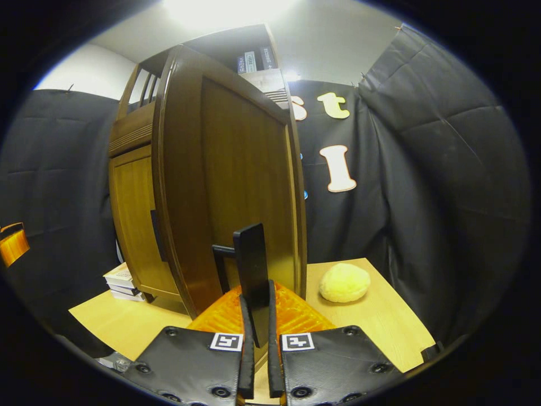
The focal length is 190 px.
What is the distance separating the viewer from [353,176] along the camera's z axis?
1075 mm

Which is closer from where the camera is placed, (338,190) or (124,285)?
(124,285)

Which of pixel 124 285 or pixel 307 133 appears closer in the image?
pixel 124 285

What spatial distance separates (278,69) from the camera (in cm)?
32.6

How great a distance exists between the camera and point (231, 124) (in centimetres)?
16.7

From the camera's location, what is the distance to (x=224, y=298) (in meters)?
0.104

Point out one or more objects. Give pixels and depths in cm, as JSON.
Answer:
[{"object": "door panel", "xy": [231, 185], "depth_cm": 16.6}, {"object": "yellow sponge-like ball", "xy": [345, 282], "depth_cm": 50.3}]

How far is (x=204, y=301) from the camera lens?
4.76 inches

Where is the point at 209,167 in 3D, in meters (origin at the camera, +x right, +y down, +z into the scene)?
(-0.050, -0.034, 0.142)

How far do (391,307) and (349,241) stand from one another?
71.7 centimetres

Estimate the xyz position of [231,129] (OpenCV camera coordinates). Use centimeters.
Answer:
(-3.8, -8.4, 16.8)

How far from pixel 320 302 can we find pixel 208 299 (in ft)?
1.809

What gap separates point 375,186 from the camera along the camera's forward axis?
3.318 feet

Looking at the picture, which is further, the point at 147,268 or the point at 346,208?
the point at 346,208

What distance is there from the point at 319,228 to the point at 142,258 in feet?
3.200

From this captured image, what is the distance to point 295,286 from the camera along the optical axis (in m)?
0.359

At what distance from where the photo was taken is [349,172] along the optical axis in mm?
1078

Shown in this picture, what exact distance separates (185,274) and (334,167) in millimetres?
1131
